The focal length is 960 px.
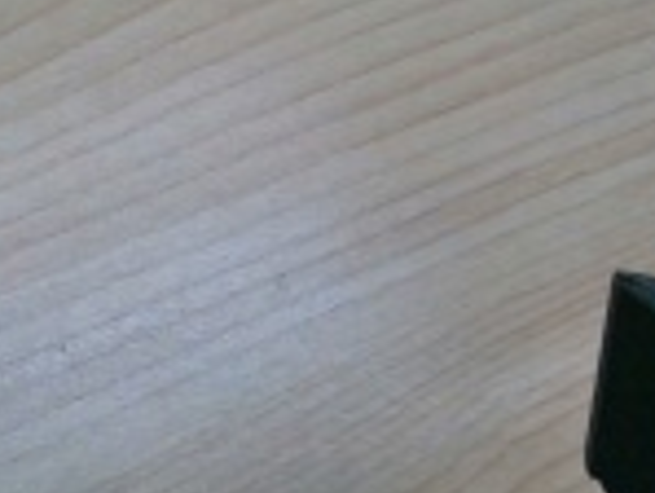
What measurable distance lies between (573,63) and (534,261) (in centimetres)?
4.3

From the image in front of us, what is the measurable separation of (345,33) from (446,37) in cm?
1.8

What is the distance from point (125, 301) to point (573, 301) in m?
0.07

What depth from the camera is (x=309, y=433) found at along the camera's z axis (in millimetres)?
132

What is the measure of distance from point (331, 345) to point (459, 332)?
0.02 m

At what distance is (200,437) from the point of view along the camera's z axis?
12.8 centimetres

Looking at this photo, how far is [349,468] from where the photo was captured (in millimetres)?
131

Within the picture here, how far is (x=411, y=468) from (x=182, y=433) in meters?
0.03

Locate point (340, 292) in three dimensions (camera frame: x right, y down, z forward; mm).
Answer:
(1, 7, 144)

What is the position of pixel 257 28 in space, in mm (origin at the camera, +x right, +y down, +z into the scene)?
(-13, -38, 167)

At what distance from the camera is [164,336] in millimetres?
135

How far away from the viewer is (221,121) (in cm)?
15.5

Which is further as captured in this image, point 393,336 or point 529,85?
point 529,85

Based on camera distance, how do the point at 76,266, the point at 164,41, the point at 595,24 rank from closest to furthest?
the point at 76,266
the point at 164,41
the point at 595,24

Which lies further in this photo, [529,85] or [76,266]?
[529,85]

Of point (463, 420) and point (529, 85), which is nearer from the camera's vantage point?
point (463, 420)

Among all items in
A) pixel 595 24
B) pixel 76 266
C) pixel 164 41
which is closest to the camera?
pixel 76 266

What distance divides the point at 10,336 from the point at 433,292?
63mm

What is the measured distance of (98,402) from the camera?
5.02 inches

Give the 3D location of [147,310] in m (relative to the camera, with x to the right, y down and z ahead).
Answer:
(-0.026, 0.009, 0.136)

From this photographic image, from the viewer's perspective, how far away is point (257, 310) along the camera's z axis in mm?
140

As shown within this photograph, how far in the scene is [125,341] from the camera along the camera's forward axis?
0.436ft

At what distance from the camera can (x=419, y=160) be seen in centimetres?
15.9
